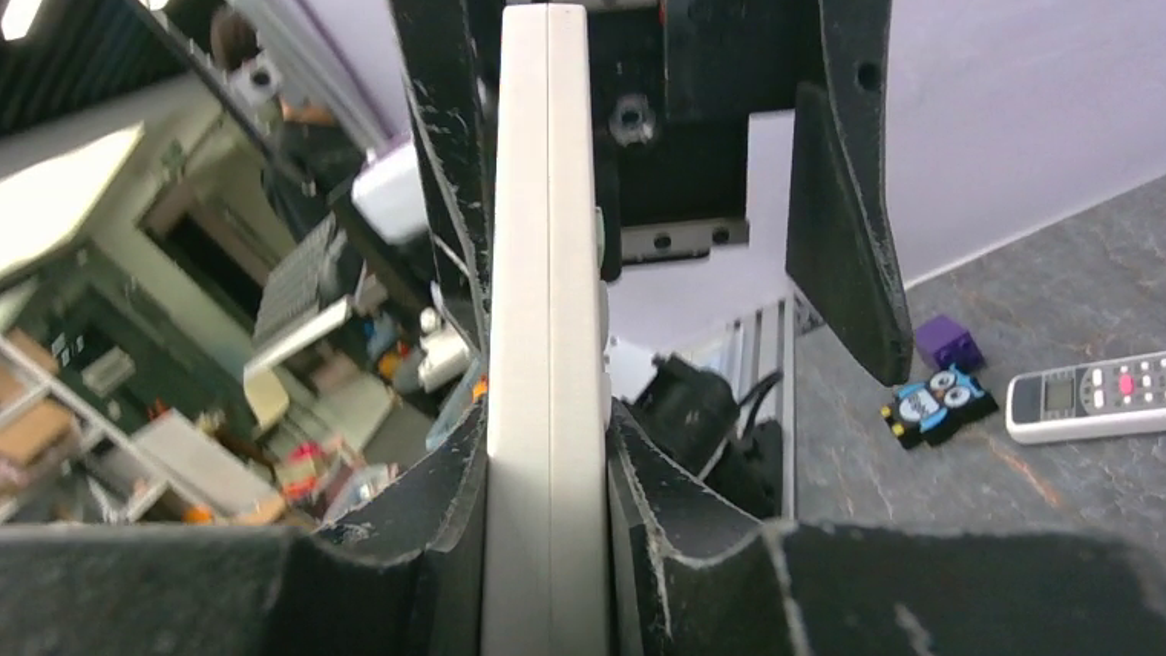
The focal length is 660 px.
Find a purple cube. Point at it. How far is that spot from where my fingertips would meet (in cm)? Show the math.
Where the fingertips would meet: pixel (550, 406), depth ≈ 15.0 cm
Purple cube: pixel (946, 345), depth ≈ 50.6 cm
Forward = object depth − fingertip depth = 50.6 − 15.0 = 35.6 cm
Right of the fingertips ≈ 30.0 cm
Down from the fingertips ≈ -0.6 cm
Total distance = √(forward² + right² + down²) = √(35.6² + 30.0² + (-0.6)²) = 46.6 cm
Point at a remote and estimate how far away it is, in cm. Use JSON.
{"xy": [1140, 394], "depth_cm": 38.7}
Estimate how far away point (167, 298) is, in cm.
451.6
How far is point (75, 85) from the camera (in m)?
3.71
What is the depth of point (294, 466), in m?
3.51
